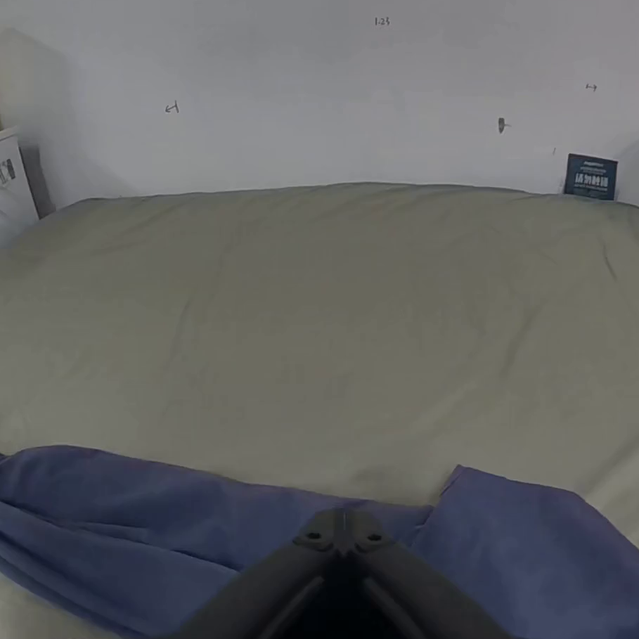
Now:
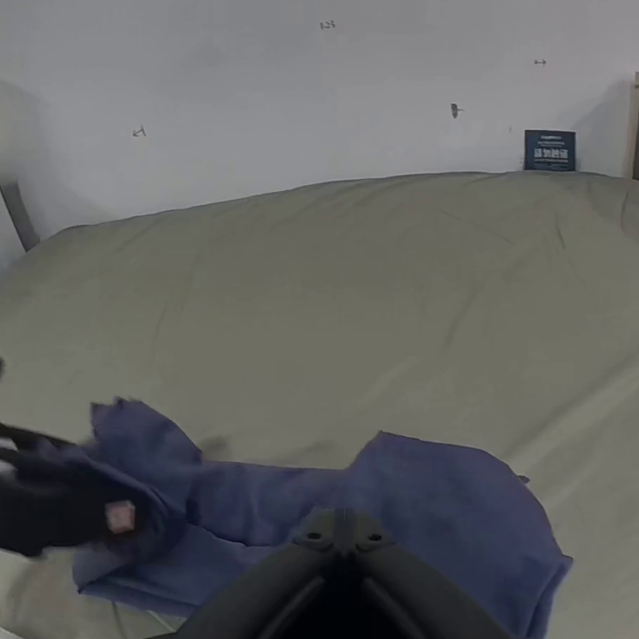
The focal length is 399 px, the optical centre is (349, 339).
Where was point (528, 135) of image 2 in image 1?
[572, 159]
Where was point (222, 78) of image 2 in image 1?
[266, 63]
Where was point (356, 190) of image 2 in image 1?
[396, 194]
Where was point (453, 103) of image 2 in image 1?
[500, 118]
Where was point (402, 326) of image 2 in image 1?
[459, 345]
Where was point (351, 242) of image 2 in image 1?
[395, 247]
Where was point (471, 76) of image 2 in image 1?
[521, 93]
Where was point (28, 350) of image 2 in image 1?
[32, 325]
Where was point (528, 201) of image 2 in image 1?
[573, 227]
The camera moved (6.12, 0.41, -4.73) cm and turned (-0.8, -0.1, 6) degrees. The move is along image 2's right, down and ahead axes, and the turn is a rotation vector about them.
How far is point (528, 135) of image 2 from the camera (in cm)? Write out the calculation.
In image 1: (572, 159)
Lens distortion: too large to triangulate
Estimated depth: about 104.2 cm
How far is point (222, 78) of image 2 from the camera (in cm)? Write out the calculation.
In image 1: (266, 63)
Lens distortion: too large to triangulate
Estimated depth: about 97.3 cm
